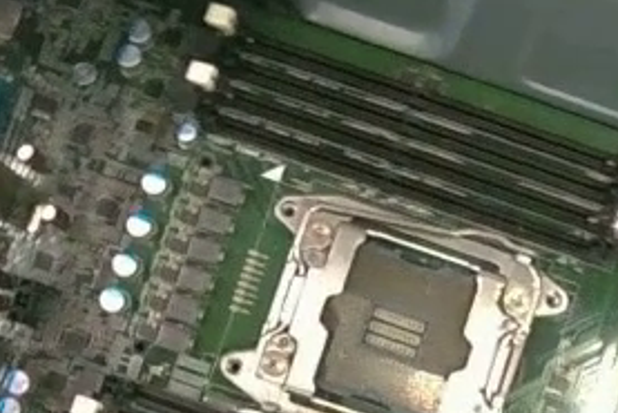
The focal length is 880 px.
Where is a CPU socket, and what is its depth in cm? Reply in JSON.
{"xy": [389, 347], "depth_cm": 29.7}
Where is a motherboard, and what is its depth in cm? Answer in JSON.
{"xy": [349, 331], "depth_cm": 29.7}
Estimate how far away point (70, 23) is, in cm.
30.6
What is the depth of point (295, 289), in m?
0.297
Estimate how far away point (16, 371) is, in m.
0.291
